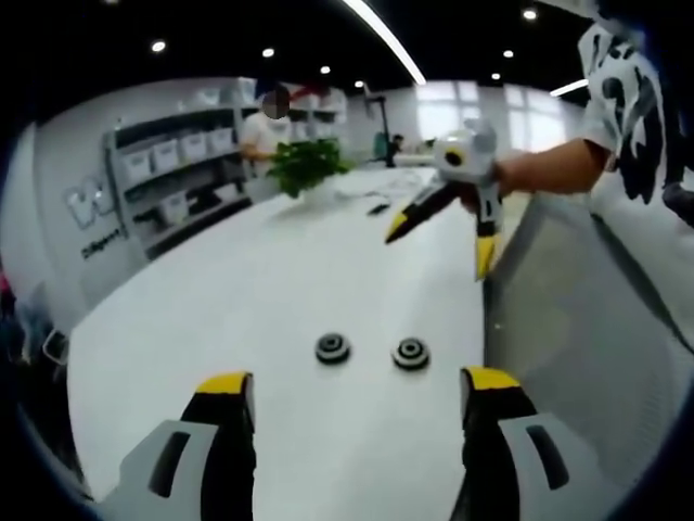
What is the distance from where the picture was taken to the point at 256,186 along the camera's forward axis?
4.356 ft

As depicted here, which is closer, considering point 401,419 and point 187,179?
point 401,419

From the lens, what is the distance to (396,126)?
13.038ft

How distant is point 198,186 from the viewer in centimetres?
213.0

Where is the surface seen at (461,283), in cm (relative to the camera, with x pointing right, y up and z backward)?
(18.8, -3.0, -36.9)

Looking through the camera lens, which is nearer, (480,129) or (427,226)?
(480,129)

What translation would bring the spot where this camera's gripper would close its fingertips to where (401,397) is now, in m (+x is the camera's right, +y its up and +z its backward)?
(0.049, -0.082, -0.100)

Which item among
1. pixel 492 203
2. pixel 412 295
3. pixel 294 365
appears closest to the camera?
pixel 492 203

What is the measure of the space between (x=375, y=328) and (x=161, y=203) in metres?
2.34

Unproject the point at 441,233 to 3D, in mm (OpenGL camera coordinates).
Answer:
(228, 83, -556)

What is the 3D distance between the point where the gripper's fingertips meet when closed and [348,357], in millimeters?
169

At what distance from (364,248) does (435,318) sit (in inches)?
10.73

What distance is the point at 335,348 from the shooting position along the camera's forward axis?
0.27 meters

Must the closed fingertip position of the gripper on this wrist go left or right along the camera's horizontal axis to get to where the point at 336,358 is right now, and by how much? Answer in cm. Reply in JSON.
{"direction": "left", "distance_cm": 2.3}

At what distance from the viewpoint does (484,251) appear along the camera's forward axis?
23.9 centimetres

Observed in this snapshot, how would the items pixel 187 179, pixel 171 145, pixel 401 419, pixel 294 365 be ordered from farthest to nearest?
1. pixel 187 179
2. pixel 171 145
3. pixel 294 365
4. pixel 401 419

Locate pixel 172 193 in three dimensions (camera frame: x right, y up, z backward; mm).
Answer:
(-1965, 793, -1868)

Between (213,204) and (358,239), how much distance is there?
7.193 ft

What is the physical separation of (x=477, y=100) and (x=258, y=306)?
4.88 meters

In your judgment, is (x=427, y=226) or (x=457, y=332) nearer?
(x=457, y=332)

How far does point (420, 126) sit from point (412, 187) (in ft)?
12.23

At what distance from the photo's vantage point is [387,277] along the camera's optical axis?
0.42m

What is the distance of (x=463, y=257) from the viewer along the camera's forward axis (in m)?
0.44

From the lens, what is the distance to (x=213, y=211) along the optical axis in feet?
6.53

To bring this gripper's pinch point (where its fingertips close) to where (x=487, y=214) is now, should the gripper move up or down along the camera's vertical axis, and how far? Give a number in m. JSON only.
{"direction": "up", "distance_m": 0.121}

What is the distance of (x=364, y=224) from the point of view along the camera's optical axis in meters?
0.69

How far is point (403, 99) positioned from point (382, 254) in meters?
4.65
